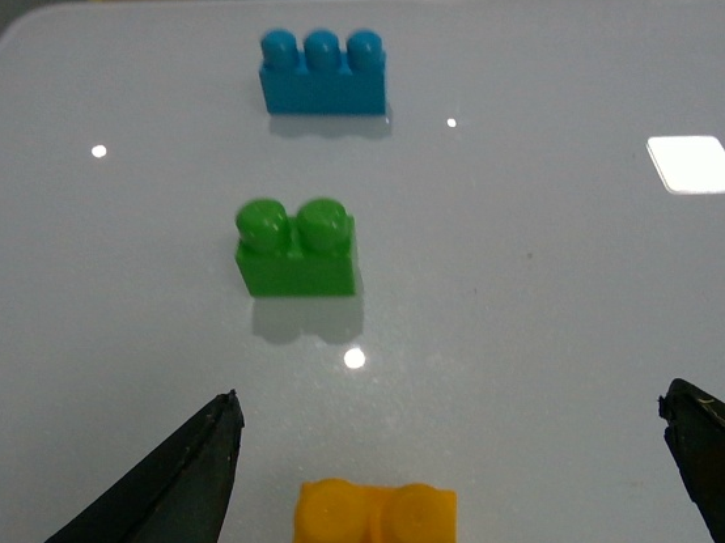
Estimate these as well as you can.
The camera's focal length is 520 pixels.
Q: Find the gripper-frame vertical offset from the pointing axis to the blue brick seen at (322, 72). [mm]
A: 6 mm up
Q: How far do I shift left or right to line up with the green brick seen at (296, 250)? [mm]
A: 60 mm to the left
Q: How far is the yellow block from the end effector fingertips? [mm]
A: about 114 mm
